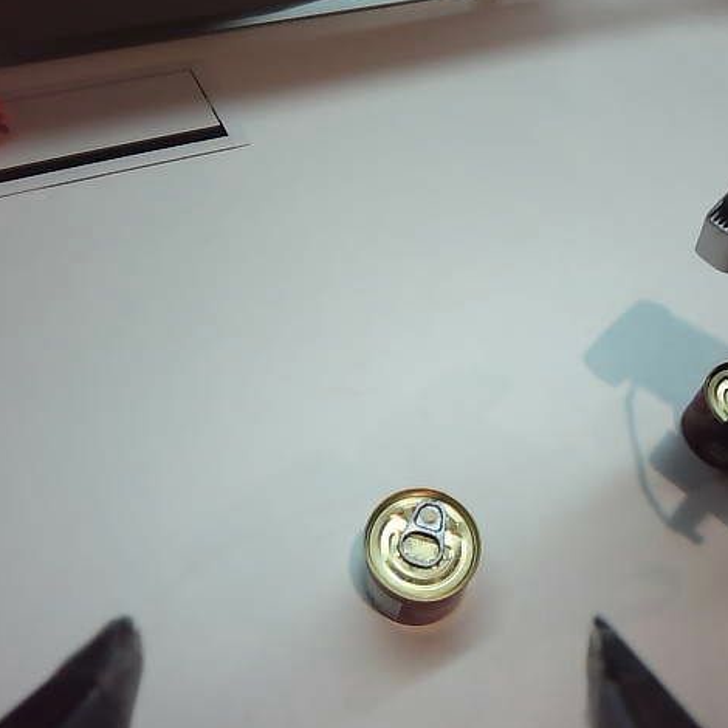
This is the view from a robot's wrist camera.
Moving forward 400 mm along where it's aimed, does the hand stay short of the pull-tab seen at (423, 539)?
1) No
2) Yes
1

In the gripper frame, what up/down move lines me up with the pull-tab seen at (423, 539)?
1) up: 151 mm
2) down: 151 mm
2

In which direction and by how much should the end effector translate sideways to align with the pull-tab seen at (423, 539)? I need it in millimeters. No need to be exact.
Right: 5 mm

